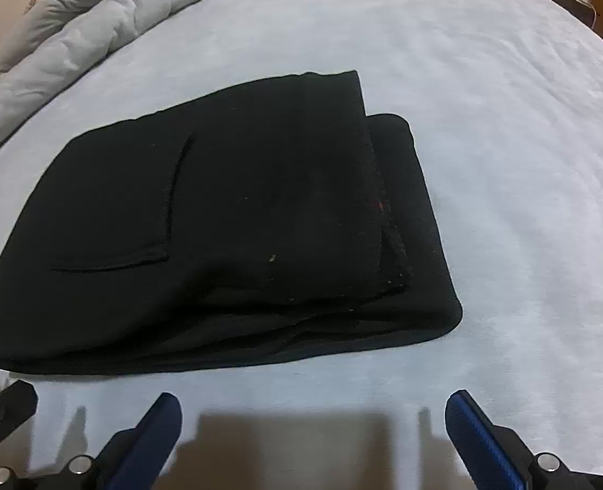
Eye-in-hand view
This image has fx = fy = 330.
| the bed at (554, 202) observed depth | 0.20 m |
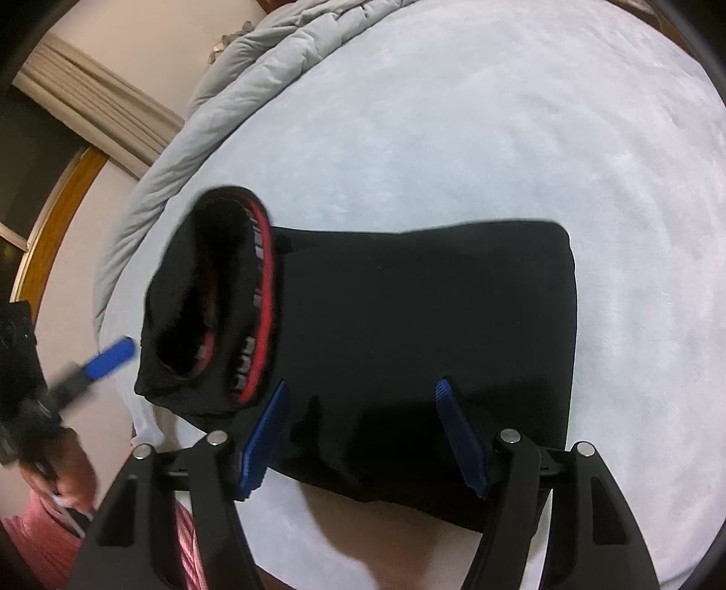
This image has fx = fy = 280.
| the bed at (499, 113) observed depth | 0.20 m |
